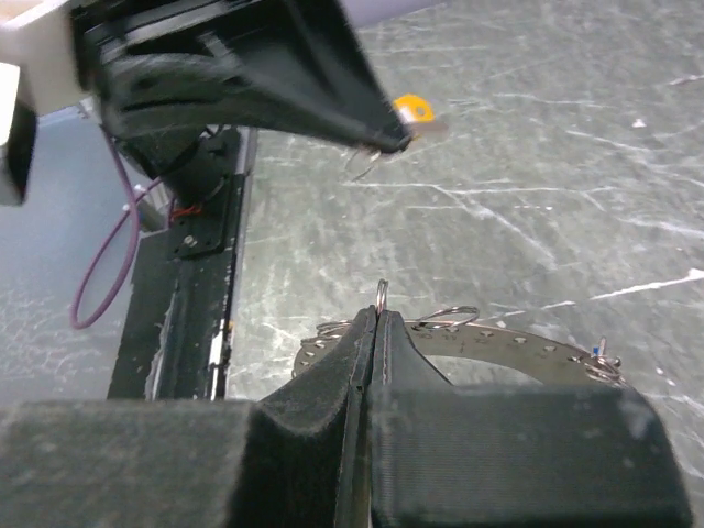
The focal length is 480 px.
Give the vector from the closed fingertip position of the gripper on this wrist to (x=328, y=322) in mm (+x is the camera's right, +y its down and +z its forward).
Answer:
(-30, 37, 300)

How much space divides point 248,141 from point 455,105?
0.890 feet

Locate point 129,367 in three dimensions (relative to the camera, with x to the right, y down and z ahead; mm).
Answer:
(-220, 103, 498)

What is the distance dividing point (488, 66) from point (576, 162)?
0.191m

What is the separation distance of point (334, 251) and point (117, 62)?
1.109ft

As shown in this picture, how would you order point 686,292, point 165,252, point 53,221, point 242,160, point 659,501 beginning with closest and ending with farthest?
point 659,501
point 686,292
point 165,252
point 242,160
point 53,221

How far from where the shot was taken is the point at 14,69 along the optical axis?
0.172 m

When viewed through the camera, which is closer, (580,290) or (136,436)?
(136,436)

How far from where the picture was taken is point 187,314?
0.515 m

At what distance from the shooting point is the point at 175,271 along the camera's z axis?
1.805ft

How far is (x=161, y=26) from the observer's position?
0.177m

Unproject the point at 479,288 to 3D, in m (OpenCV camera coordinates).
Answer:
(0.114, 0.022, 0.417)

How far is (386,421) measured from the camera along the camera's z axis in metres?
0.034

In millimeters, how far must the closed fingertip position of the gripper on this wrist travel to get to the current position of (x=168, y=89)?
119

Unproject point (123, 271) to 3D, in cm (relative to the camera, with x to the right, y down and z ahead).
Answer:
(-26.3, 0.8, 58.1)

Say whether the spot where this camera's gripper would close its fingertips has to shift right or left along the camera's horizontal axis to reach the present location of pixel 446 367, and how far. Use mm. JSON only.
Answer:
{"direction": "right", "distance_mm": 69}

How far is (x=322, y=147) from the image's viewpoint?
0.587 metres

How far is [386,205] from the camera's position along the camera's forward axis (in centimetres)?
50.5

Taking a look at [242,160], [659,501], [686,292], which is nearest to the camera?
[659,501]

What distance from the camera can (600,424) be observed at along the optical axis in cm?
3.1

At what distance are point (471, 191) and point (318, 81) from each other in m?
0.297

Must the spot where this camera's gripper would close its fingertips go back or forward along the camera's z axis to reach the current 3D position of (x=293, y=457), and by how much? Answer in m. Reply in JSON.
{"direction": "back", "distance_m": 0.103}

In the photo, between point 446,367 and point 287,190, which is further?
point 287,190

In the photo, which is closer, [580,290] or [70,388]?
[580,290]

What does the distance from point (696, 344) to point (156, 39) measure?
38.8cm

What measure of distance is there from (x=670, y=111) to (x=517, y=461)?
1.784 feet

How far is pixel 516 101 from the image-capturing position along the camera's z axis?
52.1 cm
